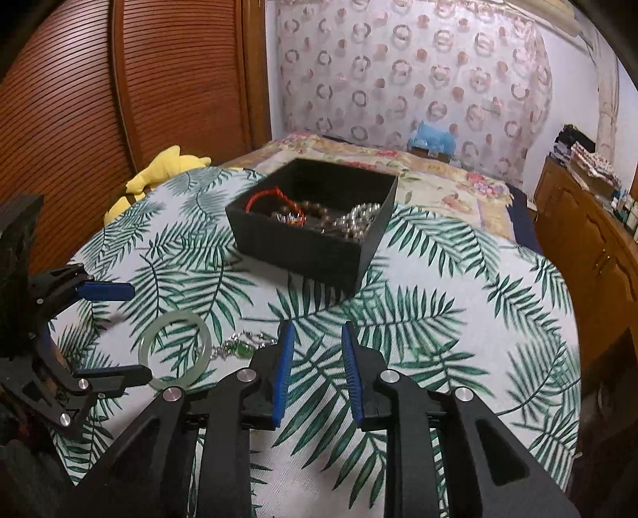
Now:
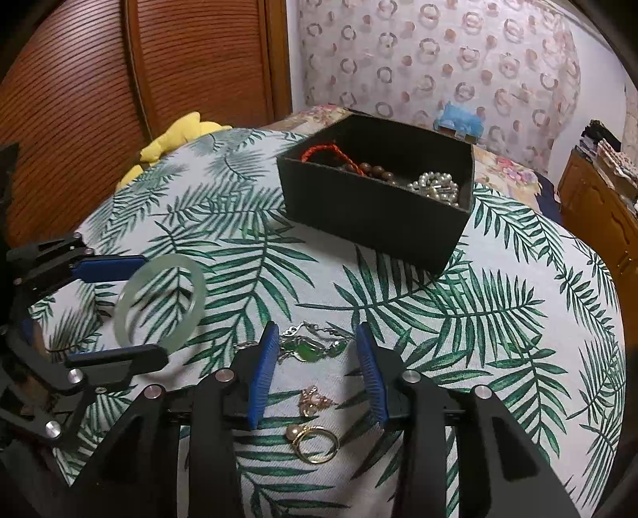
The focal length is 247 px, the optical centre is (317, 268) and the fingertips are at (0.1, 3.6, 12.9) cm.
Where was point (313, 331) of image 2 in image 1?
[249, 337]
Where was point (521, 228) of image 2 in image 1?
[451, 246]
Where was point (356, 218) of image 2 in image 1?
[285, 253]
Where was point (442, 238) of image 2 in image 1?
[349, 267]
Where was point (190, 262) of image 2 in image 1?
[166, 288]
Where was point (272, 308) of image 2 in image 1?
[223, 321]
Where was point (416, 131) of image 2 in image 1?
[349, 170]
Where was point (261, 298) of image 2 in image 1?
[216, 314]
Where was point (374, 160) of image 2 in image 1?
[316, 196]
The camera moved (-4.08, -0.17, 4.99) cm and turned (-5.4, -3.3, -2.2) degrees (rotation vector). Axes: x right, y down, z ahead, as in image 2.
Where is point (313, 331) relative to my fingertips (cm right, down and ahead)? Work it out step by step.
In image 1: (249, 337)
Lens distortion: too large to triangulate
Depth ≈ 13.6 cm
Right of the camera = (x − centre x) × depth / focal length = (313 − 317) × 13.6 / 247 = -0.2 cm
Down from the camera = (y − centre y) × depth / focal length = (331 − 268) × 13.6 / 247 = 3.5 cm
Offset = (right, down, depth) − fingertips = (-0.2, 3.5, 13.6) − (0.1, 3.6, 12.9) = (-0.3, -0.1, 0.7) cm
If I closed now, would that point be between the fingertips? maybe
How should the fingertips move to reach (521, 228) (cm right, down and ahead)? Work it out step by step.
In image 1: (451, 246)
Lens distortion: too large to triangulate
Depth ≈ 18.2 cm
Right of the camera ≈ 20.5 cm
Down from the camera ≈ -4.0 cm
Offset = (right, down, depth) − fingertips = (20.5, -4.0, 18.2) − (0.1, 3.6, 12.9) = (20.4, -7.6, 5.3) cm
If I closed now, would that point be between the fingertips? no
